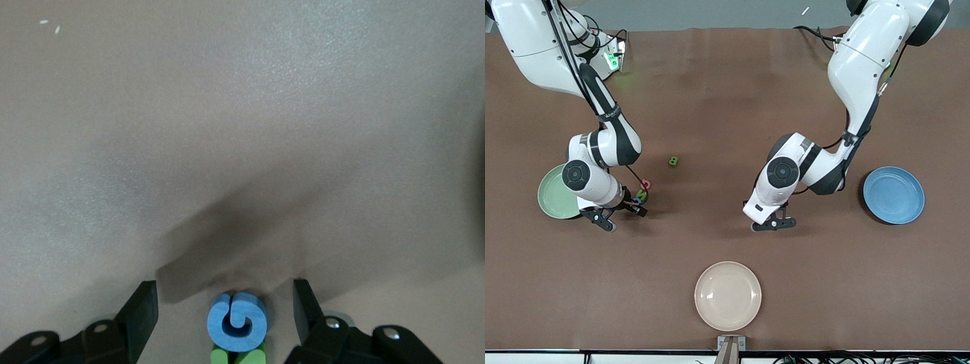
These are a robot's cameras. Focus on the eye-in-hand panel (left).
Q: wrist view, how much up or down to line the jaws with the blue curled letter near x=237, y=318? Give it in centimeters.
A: Down 0.9 centimeters
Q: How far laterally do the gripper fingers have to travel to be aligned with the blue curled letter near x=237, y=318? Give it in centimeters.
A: Right 0.7 centimeters
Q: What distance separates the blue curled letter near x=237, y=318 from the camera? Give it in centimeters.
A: 15.1 centimeters
